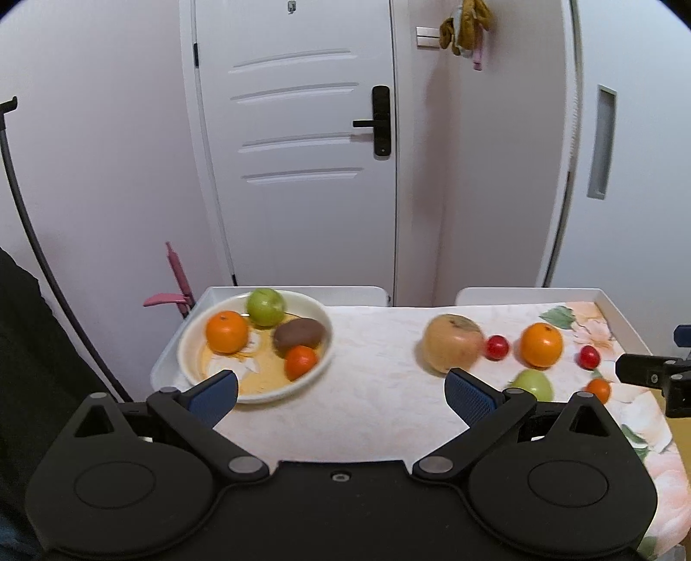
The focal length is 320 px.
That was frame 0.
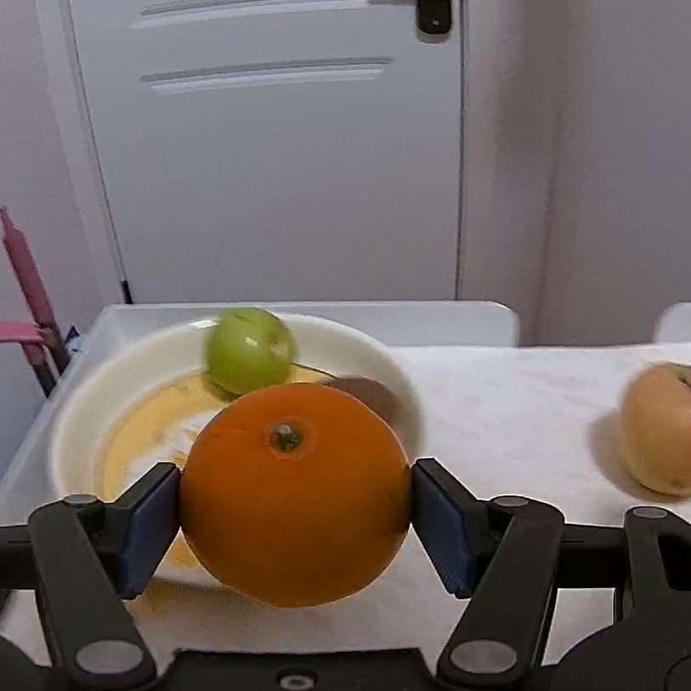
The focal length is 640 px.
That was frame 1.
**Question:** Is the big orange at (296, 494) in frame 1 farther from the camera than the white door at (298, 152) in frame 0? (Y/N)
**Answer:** N

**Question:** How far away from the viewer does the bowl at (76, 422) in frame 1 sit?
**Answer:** 0.336m

